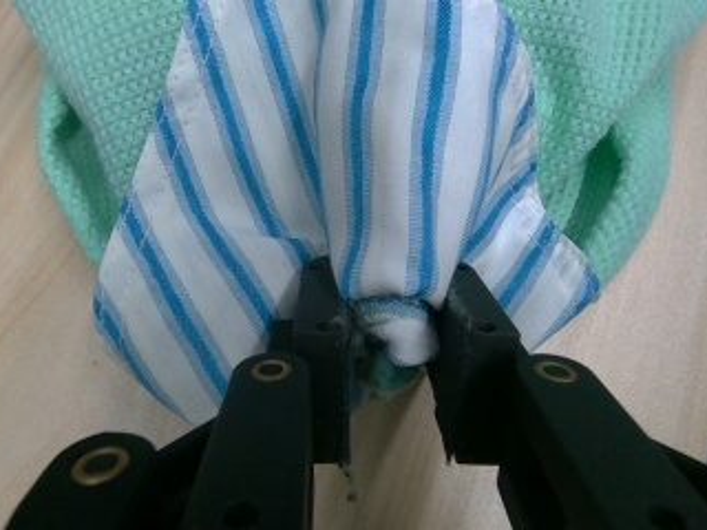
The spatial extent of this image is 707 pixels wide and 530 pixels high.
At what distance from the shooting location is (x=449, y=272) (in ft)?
0.287

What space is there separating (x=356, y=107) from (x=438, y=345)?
0.044 m

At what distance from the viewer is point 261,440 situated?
57mm

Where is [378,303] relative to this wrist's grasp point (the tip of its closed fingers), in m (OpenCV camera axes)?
(-0.002, -0.001, -0.027)

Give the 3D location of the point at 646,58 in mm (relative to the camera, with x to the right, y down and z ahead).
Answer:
(59, -42, 97)

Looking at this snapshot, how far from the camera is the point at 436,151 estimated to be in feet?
0.263

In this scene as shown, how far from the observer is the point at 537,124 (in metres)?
0.099

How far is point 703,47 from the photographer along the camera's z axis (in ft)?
0.450

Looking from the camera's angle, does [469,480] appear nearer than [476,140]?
No

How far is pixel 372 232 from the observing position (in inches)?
3.28

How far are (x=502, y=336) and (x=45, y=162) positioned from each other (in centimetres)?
12.0

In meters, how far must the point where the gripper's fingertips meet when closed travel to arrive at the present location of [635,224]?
0.066

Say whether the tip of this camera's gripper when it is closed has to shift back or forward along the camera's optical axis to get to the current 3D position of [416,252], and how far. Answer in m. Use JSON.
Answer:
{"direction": "back", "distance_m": 0.030}

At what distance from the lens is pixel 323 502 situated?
0.107 meters

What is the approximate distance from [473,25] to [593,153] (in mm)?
47

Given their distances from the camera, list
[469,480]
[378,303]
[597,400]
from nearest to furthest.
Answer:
[597,400] → [378,303] → [469,480]

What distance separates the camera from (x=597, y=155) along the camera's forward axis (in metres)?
0.107

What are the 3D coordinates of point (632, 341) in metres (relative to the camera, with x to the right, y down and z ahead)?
(0.068, 0.018, 0.117)

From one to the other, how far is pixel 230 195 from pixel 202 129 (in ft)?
0.045

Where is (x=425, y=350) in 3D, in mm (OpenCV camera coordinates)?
(13, 15, 86)

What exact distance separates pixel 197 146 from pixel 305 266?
31 mm

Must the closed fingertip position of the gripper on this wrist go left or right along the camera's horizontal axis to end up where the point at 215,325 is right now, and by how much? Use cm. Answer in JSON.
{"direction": "left", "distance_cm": 3.4}

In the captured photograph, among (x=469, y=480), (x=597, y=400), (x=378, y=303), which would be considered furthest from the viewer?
(x=469, y=480)

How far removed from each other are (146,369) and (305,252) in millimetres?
38

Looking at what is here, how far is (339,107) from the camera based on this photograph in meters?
0.080

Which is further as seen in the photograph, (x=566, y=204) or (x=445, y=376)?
(x=566, y=204)
